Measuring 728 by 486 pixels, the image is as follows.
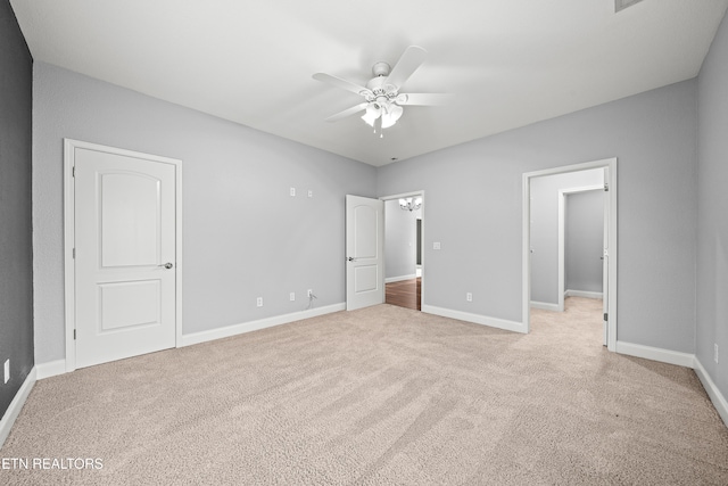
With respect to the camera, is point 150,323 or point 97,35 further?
point 150,323

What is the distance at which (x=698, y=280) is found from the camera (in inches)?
101

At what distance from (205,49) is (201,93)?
78 centimetres

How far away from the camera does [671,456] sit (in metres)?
1.54

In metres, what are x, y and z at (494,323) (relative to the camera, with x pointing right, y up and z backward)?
(1.77, -1.10, -3.95)

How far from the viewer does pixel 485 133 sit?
395 centimetres

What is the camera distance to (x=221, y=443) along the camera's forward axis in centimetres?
165

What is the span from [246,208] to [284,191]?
0.64 meters

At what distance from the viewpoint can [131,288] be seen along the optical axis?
2.91 meters

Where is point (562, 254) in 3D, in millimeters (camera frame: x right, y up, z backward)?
(3355, -192, -4906)

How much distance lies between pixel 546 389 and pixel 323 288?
3214 millimetres

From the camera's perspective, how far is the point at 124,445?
1.63 meters

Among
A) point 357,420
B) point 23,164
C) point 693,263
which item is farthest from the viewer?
point 693,263

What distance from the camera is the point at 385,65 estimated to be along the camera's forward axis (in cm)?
239

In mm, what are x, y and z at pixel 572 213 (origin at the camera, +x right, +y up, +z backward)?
(4537, 643, -6309)

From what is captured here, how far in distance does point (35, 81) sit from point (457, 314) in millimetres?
5190

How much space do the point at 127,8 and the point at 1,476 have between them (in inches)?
108

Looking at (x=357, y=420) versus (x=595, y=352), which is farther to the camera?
(x=595, y=352)

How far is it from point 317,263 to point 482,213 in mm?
2572

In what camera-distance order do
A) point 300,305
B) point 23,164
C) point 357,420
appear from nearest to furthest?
point 357,420 → point 23,164 → point 300,305

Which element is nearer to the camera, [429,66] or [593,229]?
[429,66]

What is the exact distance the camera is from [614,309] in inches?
120

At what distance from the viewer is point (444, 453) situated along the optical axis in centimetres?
157
